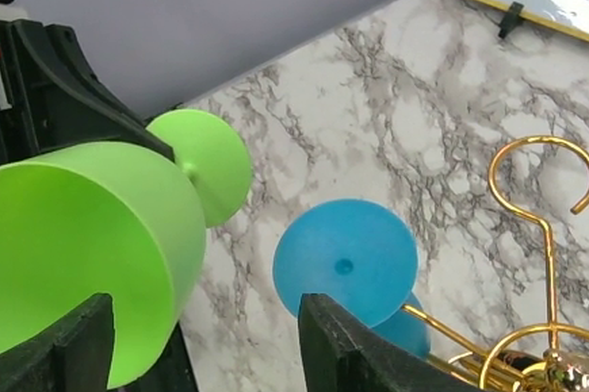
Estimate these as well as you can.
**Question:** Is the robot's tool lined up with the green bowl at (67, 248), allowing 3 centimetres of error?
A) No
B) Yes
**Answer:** A)

